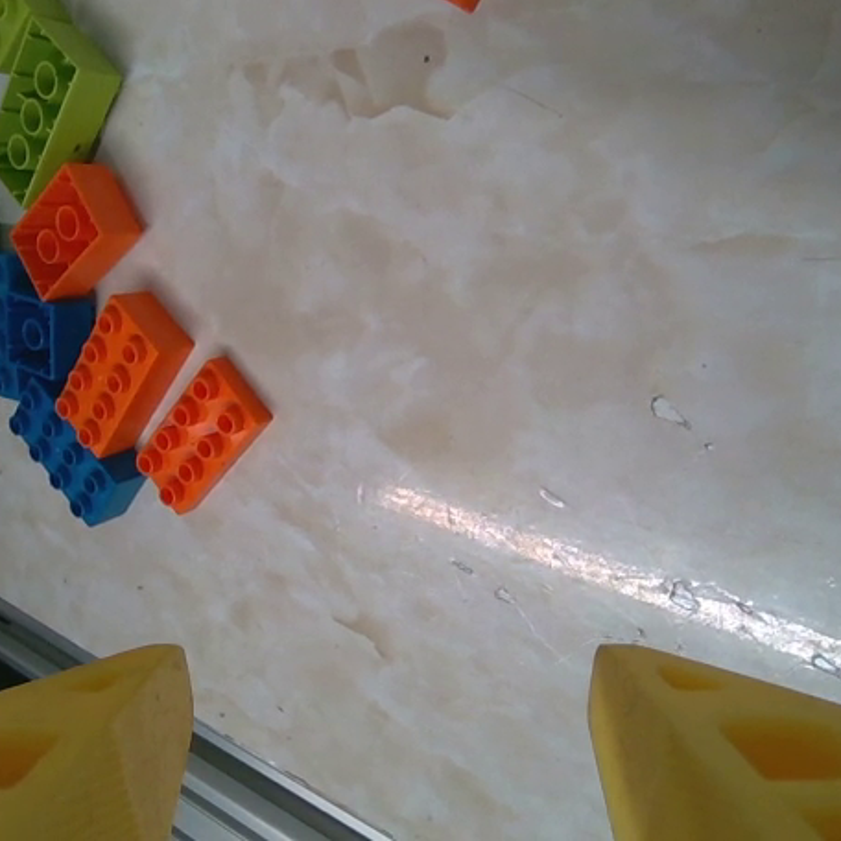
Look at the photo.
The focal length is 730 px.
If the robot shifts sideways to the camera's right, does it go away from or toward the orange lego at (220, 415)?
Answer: away from
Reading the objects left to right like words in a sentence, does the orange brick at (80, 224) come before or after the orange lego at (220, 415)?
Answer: before
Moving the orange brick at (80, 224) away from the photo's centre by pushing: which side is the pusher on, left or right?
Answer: right
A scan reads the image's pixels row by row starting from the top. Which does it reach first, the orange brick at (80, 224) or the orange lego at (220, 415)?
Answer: the orange brick
